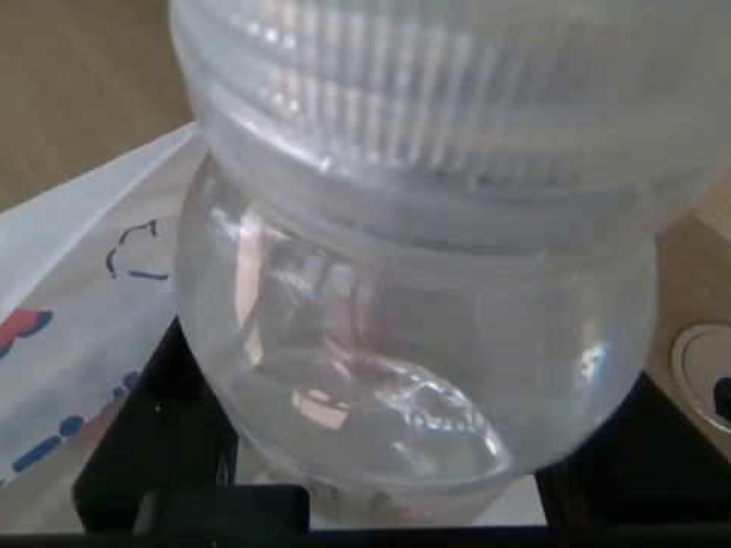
(1) At what distance from the camera does point 75,261 appear?
Solution: Roughly 0.172 metres.
(2) Need depth of point 54,305 from the camera.
Solution: About 0.172 metres from the camera.
(3) Is point 5,366 more than 0.29 metres from where the picture was taken? Reply YES or NO.
Solution: NO
(4) Judging from the image, how far is point 40,267 from the bag located at 6,350?
Solution: approx 0.032 metres
(5) How far is the bag located at 6,350 from where the picture was taken?
Solution: That's 0.164 metres.
(6) Estimate how far point 60,323 lies from point 151,203 in the physical scene.
Solution: Estimated: 0.055 metres.
(7) Give the depth of point 49,344 relative to the camera.
Solution: Estimated at 0.170 metres.
(8) Tell me the distance between the camera and point 60,323.
Solution: I'd estimate 0.173 metres.
